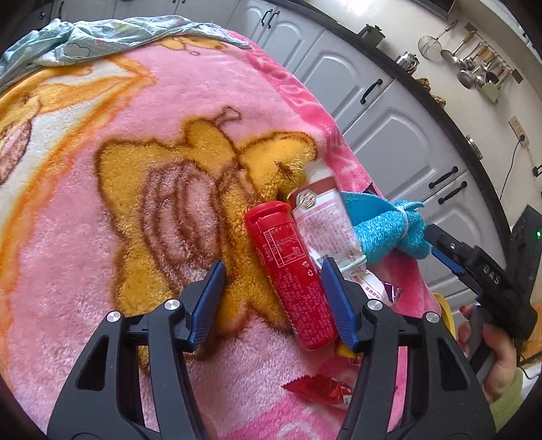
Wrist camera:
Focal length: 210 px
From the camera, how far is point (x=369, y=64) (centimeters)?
55.5 centimeters
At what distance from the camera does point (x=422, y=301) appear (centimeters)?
18.1 centimeters
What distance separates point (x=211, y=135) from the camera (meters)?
0.164 meters
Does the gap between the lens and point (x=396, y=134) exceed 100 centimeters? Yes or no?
no
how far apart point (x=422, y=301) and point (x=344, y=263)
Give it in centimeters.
16.4 centimeters
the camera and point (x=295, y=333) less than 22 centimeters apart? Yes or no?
yes
